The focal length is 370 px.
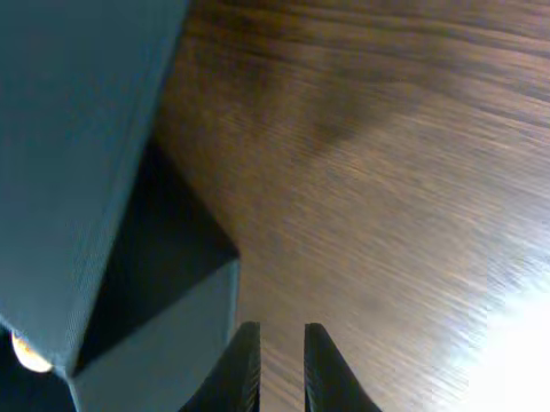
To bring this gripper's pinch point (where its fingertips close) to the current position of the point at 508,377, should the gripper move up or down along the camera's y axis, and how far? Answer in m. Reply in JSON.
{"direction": "down", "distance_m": 0.023}

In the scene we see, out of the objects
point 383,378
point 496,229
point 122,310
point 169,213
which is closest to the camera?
point 496,229

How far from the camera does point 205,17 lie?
13.3cm

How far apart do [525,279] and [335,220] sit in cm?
6.1

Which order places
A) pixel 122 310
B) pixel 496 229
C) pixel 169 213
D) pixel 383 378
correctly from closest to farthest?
pixel 496 229 < pixel 122 310 < pixel 383 378 < pixel 169 213

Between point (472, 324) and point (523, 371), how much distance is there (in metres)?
0.02

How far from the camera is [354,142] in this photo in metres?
0.12

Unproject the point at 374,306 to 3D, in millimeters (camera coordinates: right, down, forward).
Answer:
(38, 38, 141)

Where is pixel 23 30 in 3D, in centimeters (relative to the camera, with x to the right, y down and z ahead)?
(-7.8, -5.5, 11.5)

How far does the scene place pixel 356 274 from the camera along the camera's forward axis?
140mm

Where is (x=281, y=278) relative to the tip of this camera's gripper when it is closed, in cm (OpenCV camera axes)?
(0.1, -0.3, 6.8)

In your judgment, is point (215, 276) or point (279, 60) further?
point (215, 276)

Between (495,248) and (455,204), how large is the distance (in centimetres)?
1.8

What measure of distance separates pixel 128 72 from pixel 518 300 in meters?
0.13

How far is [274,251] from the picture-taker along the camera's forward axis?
0.16m

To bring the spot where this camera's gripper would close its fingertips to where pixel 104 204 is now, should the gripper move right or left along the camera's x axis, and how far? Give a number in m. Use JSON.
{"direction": "left", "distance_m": 0.048}

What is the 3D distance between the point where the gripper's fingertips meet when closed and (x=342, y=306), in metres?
0.06

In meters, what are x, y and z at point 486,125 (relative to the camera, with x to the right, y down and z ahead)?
(0.057, -0.022, 0.098)

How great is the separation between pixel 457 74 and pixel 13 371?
1.167 ft

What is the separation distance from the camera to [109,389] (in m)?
0.13

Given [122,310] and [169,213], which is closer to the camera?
[122,310]

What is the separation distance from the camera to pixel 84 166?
104 mm

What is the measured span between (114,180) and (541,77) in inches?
4.36

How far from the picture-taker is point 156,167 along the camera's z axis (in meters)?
0.18

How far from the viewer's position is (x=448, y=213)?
0.369 feet

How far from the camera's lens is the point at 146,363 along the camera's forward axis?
0.14 m
